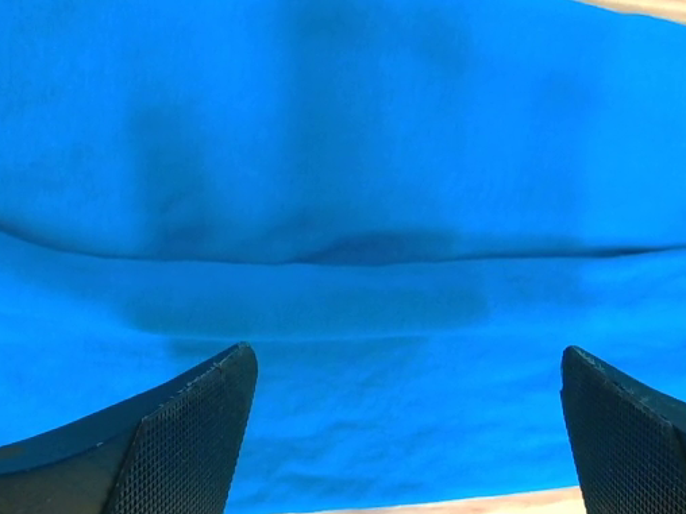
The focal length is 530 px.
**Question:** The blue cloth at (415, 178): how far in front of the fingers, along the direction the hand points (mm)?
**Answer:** approx. 63 millimetres

